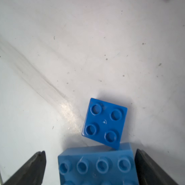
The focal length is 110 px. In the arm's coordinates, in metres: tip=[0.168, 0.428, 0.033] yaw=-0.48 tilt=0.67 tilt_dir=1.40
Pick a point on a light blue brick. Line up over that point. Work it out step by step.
Light blue brick: pixel (98, 168)
Going straight down, the gripper lands at: (89, 157)
Gap right in the picture ≈ 0.009 m
Gap up in the picture ≈ -0.002 m
Picture right, in the arm's axes = (cos(yaw), sin(yaw)) = (cos(-0.48), sin(-0.48)) = (0.887, -0.462)
Picture up, in the arm's axes = (-sin(yaw), cos(yaw)) = (0.462, 0.887)
Move = gap right × picture right + gap up × picture up = 0.009 × (0.887, -0.462) + (-0.002) × (0.462, 0.887) = (0.007, -0.006) m
Target = tip + move = (0.168, 0.428) + (0.007, -0.006) = (0.175, 0.422) m
Length of the move = √(0.007² + (-0.006)²) = 0.009 m
Lined up already (within 0.02 m)? 0.009 < 0.02, so yes
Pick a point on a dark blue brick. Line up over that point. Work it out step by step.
Dark blue brick: pixel (104, 122)
Going straight down, the gripper lands at: (89, 157)
Gap right in the picture ≈ 0.013 m
Gap up in the picture ≈ 0.027 m
Picture right, in the arm's axes = (cos(yaw), sin(yaw)) = (cos(-0.48), sin(-0.48)) = (0.887, -0.462)
Picture up, in the arm's axes = (-sin(yaw), cos(yaw)) = (0.462, 0.887)
Move = gap right × picture right + gap up × picture up = 0.013 × (0.887, -0.462) + 0.027 × (0.462, 0.887) = (0.024, 0.018) m
Target = tip + move = (0.168, 0.428) + (0.024, 0.018) = (0.192, 0.446) m
Length of the move = √(0.024² + 0.018²) = 0.030 m
Lined up already (within 0.02 m)? 0.030 ≥ 0.02, so no
